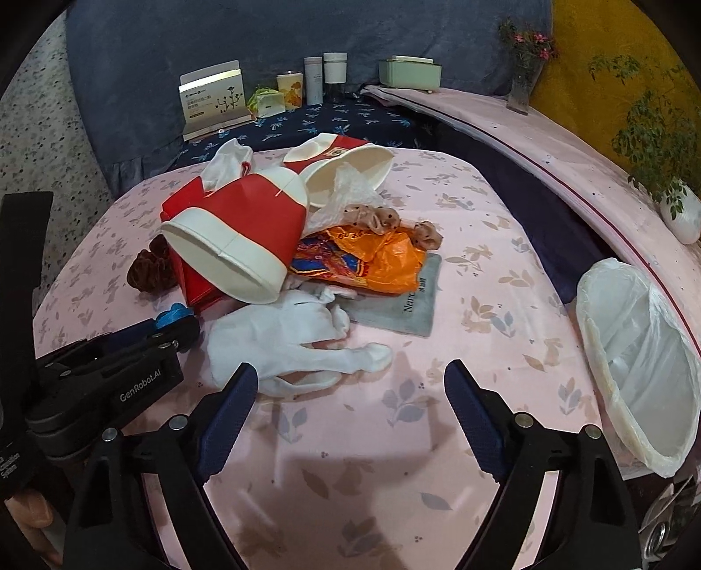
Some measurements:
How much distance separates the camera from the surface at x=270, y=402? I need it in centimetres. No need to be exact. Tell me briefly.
In camera coordinates, the surface at x=270, y=402 has a depth of 15 cm.
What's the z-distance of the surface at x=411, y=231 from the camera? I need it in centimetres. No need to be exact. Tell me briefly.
In this image, the depth of the surface at x=411, y=231 is roughly 19 cm.
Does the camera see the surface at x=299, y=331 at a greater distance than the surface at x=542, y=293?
No
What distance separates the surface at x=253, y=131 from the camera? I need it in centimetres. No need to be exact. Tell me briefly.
The distance between the lens and the surface at x=253, y=131 is 58 cm.
